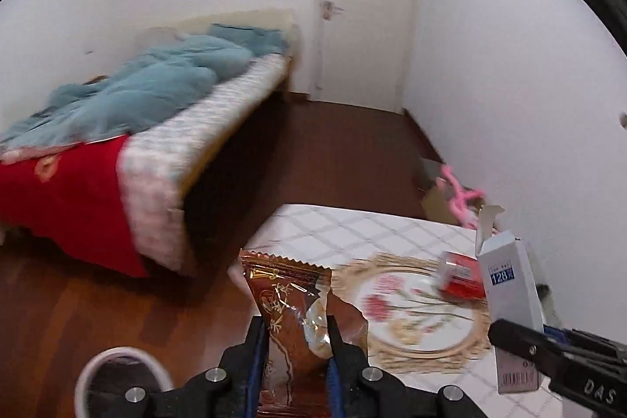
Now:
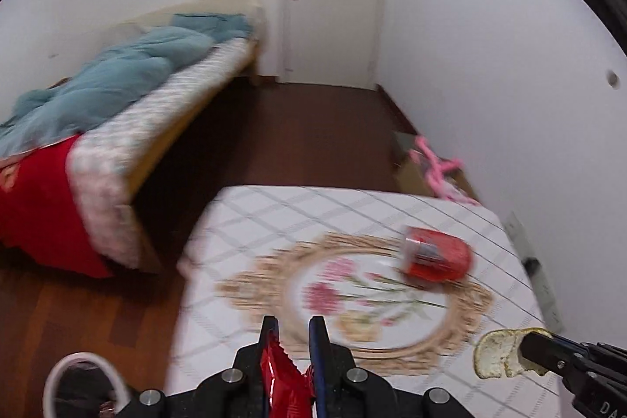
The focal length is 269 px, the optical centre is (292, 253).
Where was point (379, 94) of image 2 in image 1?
[405, 119]
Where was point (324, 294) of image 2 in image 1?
[378, 304]
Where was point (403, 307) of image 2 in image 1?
[440, 318]
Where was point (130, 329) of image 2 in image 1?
[162, 329]
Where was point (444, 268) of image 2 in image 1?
[474, 287]
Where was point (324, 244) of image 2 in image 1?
[376, 262]
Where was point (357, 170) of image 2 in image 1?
[385, 194]
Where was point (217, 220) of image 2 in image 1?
[282, 233]
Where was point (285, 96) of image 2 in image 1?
[316, 114]
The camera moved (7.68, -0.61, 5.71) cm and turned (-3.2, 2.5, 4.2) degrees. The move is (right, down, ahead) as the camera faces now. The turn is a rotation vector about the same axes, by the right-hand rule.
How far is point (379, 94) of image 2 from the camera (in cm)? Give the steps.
In image 1: (405, 119)
Lens distortion: too large to triangulate
Estimated depth ~ 210.0 cm
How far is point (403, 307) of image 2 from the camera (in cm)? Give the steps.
In image 1: (440, 318)
Lens distortion: too large to triangulate
Estimated depth ~ 32.9 cm
